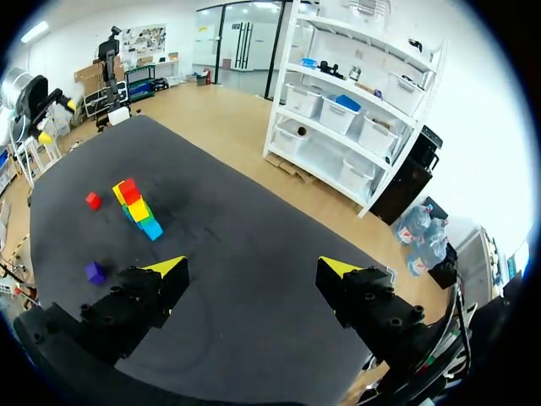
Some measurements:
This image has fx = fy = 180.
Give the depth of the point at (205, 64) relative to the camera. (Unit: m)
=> around 3.06 meters
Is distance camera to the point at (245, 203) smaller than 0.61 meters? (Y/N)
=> Y
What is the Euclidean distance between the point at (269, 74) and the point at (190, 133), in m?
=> around 1.91 meters
